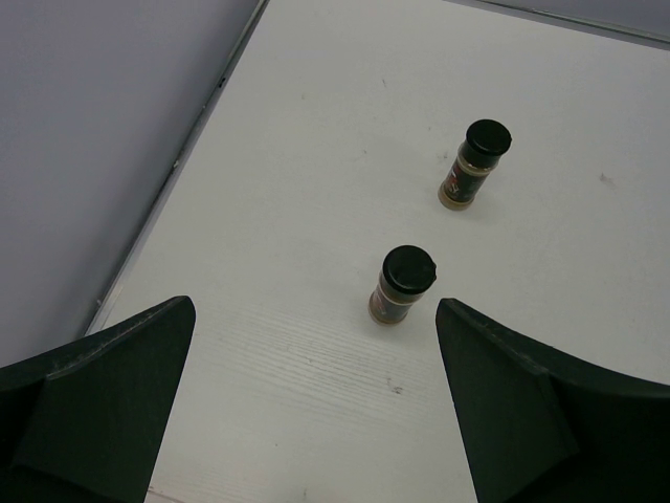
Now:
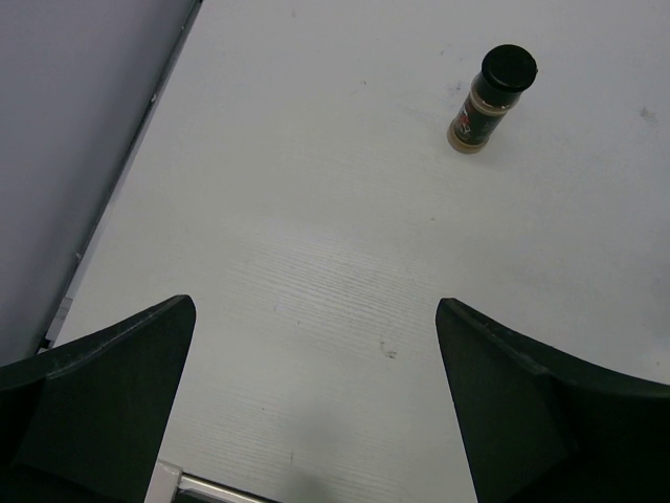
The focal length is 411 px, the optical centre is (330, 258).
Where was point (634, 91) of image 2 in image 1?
[593, 160]
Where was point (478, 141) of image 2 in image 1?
[466, 199]
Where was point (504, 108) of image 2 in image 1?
[486, 170]
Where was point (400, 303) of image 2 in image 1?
[404, 341]
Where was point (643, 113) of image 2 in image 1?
[602, 178]
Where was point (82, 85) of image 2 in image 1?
[122, 149]
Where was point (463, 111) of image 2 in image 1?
[451, 173]
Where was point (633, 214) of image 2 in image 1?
[605, 261]
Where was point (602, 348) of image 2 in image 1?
hidden
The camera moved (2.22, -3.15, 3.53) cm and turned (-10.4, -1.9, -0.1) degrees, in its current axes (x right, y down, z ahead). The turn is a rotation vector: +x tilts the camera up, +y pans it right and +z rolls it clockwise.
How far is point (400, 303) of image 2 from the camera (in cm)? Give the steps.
Match in image 1: (404, 341)
Lens distortion: small
Corrected for the turn = (404, 341) rotated by (10.4, 1.9, 0.1) degrees = (417, 266)
Parallax in y = 266 − 303 = -37 px
Pixels from centre = 266 − 258 = 8 px
Depth = (focal length × move down − pixels from centre × move ahead) / parallax = (411 × (-3.15) − 8 × 3.53) / (-37) = (-1294.65 − 28.24) / (-37) = -1322.89 / (-37) = 35.8 cm
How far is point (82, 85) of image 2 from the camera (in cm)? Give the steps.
Match in image 1: (122, 149)
Lens distortion: small
Corrected for the turn = (122, 149) rotated by (10.4, 1.9, 0.1) degrees = (126, 66)
Parallax in x = 126 − 82 = 44 px
Pixels from centre = 126 − 330 = -204 px
Depth = (focal length × move right − pixels from centre × move ahead) / parallax = (411 × 2.22 − (-204) × 3.53) / 44 = (912.42 − (-720.12)) / 44 = 1632.54 / 44 = 37.1 cm
